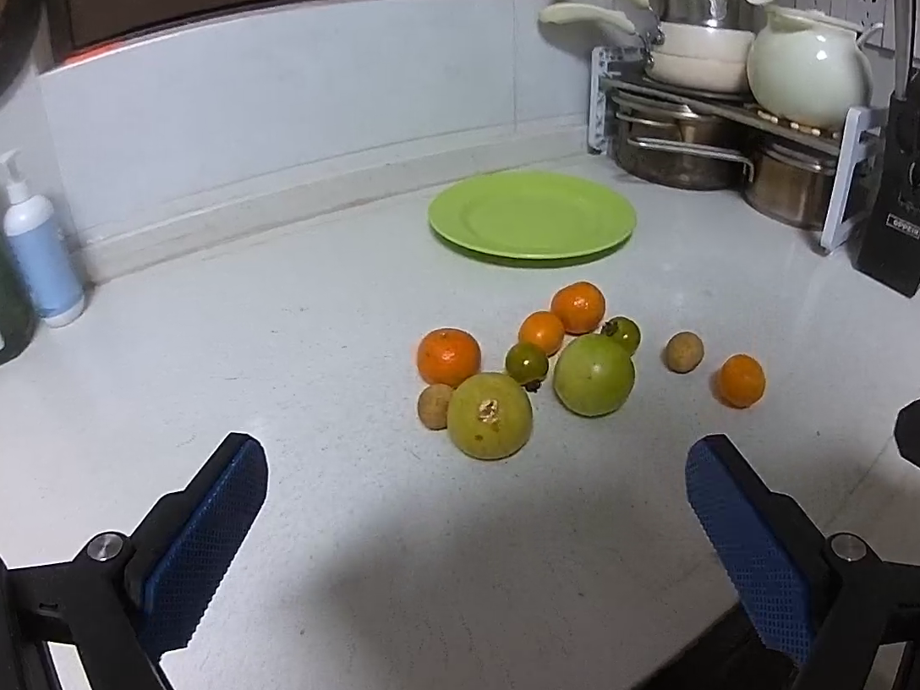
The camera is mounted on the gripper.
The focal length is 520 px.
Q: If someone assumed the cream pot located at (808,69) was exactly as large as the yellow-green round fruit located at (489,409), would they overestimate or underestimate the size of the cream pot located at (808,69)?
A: Underestimate.
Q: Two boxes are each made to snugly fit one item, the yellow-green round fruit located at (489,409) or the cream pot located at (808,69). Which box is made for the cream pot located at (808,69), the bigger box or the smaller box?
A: The bigger box.
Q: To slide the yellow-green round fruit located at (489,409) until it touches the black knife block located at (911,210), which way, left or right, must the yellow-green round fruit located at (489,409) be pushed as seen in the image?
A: Right.
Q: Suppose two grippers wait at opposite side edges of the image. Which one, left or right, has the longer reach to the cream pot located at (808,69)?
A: Left.
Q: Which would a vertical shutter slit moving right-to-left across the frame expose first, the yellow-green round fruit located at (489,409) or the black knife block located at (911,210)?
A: The black knife block.
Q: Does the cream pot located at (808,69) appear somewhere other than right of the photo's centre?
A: No.
